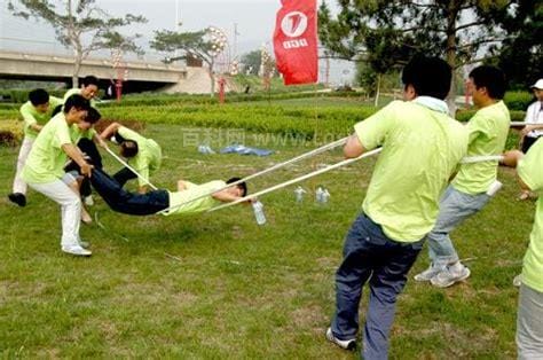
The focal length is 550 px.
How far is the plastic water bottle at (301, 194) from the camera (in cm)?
778.7
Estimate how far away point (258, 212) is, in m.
5.297
